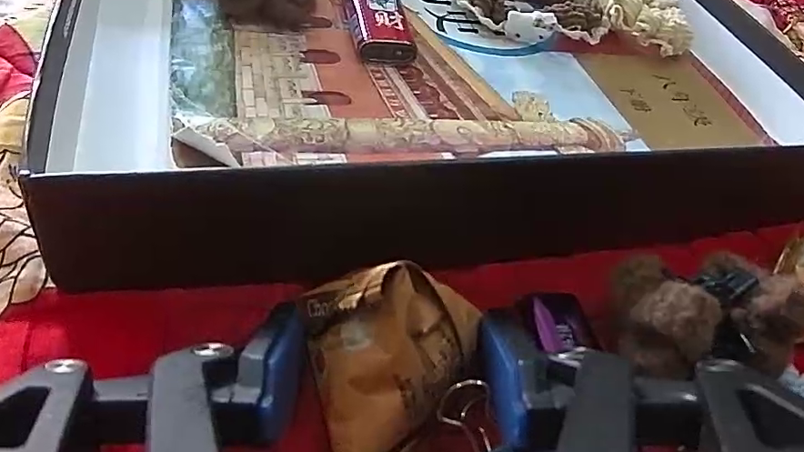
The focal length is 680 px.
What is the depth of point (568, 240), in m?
0.205
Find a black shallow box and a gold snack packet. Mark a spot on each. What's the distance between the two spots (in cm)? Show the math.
Black shallow box: pixel (117, 218), depth ~ 15.1 cm
Gold snack packet: pixel (390, 337), depth ~ 13.6 cm
Gap in the image plane ~ 6.9 cm
Depth gap = 15.1 - 13.6 = 1.5 cm
Distance = sqrt(gap in the image plane**2 + depth gap**2) = sqrt(6.9**2 + 1.5**2) = 7.1 cm
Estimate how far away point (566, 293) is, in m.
0.183
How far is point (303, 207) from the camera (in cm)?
16.5
